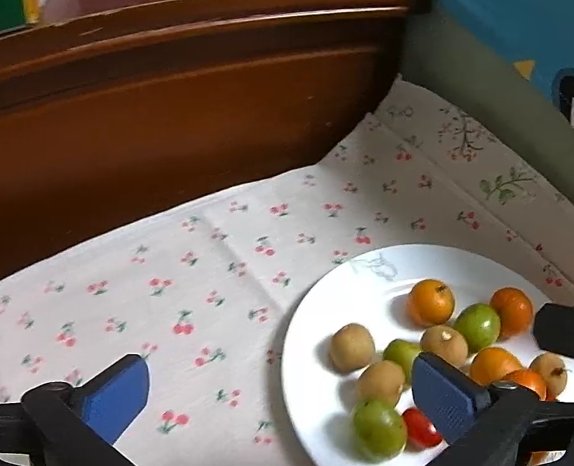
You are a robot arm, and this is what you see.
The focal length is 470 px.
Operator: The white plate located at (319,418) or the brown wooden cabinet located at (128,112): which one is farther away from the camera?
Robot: The brown wooden cabinet sits farther back.
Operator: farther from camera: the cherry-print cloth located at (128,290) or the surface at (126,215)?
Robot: The surface at (126,215) is farther.
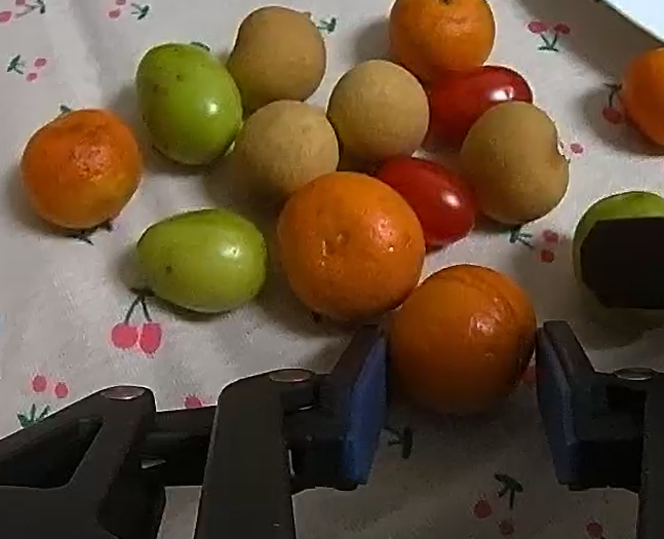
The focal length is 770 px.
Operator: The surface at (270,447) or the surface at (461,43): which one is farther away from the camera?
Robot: The surface at (461,43) sits farther back.
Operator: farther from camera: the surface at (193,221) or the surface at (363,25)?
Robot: The surface at (363,25) is farther.
